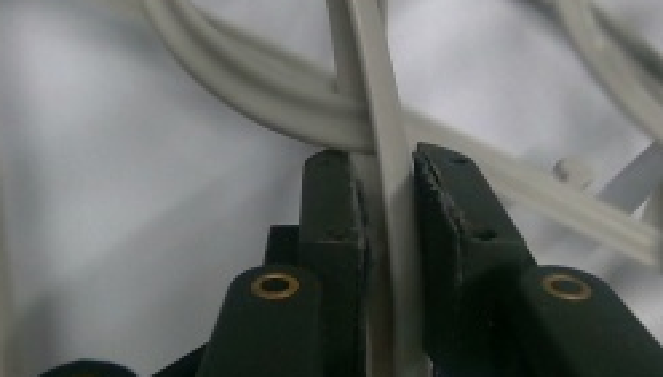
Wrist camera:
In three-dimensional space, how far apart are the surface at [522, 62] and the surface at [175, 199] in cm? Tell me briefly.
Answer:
About 11.6cm apart.
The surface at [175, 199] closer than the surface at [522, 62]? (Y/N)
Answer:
Y
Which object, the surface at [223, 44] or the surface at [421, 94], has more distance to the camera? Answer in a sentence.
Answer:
The surface at [421, 94] is the more distant one.
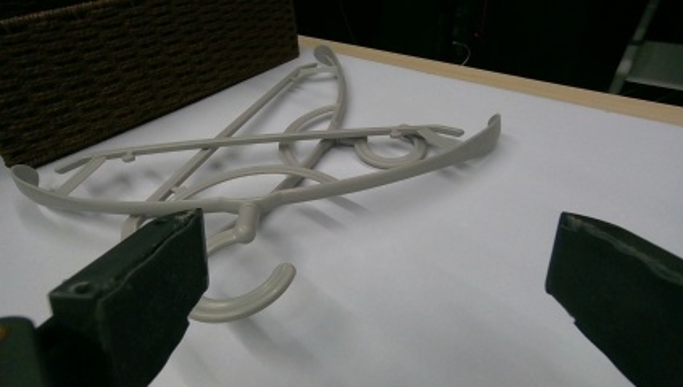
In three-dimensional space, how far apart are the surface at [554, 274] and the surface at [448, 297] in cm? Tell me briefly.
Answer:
About 12.5cm apart.
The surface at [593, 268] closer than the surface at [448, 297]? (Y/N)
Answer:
Y
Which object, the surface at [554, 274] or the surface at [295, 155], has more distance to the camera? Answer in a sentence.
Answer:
The surface at [295, 155] is the more distant one.
